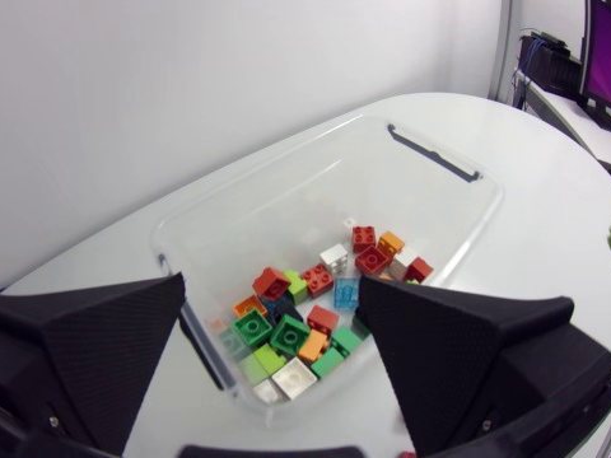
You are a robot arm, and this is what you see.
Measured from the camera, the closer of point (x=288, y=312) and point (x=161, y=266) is point (x=161, y=266).
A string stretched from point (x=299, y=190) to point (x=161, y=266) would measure 0.16m.
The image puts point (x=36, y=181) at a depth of 0.33m.
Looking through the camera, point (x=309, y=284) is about 0.35m away.
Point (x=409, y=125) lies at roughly 0.62m from the camera.
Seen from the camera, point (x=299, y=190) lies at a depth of 0.30m.
